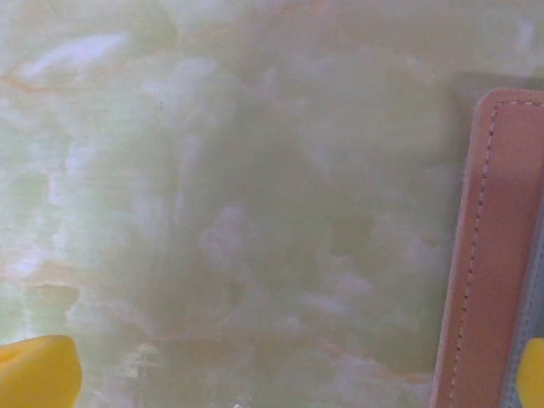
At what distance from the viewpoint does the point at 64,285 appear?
119mm

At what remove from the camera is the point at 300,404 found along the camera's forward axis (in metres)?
0.11

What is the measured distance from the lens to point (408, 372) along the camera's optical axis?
0.336 feet

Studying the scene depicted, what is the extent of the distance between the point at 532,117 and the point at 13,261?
131 millimetres

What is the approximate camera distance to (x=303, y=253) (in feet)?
0.35

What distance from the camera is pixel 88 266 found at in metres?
0.12

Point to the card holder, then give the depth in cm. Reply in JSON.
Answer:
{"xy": [492, 285], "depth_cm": 9.5}

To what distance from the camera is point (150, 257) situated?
0.375ft

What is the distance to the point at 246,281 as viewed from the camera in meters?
0.11

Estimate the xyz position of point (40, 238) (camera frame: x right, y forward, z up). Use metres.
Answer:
(-0.061, 0.120, -0.009)

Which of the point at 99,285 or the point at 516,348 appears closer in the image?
the point at 516,348

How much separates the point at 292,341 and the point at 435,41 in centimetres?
7.9

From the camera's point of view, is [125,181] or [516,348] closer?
[516,348]

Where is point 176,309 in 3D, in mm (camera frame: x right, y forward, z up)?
(-24, 113, -26)

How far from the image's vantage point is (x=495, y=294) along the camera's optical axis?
95mm

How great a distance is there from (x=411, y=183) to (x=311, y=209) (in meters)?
0.02

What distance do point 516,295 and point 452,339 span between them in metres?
0.02
